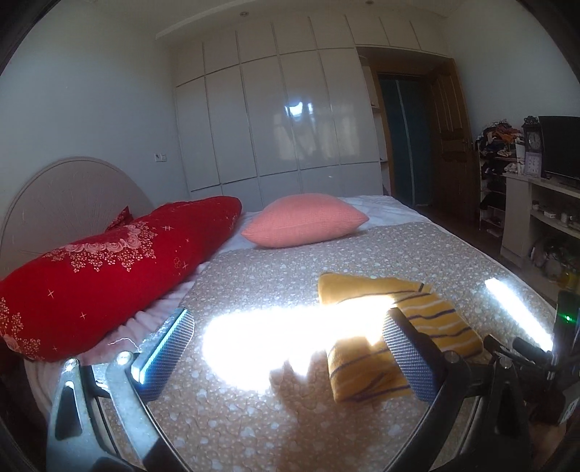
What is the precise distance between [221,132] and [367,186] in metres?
1.64

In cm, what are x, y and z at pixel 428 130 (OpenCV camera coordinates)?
(208.7, -167.5, 251.3)

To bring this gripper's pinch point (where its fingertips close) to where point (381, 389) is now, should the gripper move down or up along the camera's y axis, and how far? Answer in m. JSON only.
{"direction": "down", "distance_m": 0.136}

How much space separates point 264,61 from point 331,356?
8.444 feet

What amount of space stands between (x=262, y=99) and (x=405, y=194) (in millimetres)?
2360

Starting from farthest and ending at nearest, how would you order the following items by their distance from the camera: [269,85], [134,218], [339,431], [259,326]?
[269,85], [134,218], [259,326], [339,431]

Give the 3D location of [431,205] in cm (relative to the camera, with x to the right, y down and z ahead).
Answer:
(221.3, -58.4, 290.3)

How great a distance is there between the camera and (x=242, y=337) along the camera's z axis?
0.38 meters

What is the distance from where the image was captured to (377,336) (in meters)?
0.25

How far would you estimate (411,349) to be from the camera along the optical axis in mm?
73

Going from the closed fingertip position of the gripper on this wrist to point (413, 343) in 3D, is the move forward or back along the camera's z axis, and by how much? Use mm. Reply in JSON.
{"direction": "back", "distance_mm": 57}

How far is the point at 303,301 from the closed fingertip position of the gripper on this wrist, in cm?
34.4

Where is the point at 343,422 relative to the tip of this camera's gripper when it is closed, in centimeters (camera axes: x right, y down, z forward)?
(6.4, 17.4, 6.1)

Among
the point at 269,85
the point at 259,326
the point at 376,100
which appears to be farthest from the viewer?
the point at 376,100

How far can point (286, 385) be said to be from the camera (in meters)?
0.27

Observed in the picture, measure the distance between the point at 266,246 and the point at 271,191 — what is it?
159.8 centimetres

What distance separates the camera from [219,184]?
2289 millimetres

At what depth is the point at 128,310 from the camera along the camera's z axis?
1.443 feet

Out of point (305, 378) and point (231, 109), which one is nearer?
point (305, 378)

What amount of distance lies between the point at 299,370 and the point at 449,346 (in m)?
0.21

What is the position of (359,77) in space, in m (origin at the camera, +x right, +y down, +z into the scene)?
(0.746, -1.721, 1.761)

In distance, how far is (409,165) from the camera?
2796 millimetres

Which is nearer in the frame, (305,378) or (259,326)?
(305,378)

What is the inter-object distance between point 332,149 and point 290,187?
578 mm

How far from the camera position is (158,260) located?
53.4cm

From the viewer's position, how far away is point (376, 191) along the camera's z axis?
216.2 cm

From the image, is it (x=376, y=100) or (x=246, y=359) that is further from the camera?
(x=376, y=100)
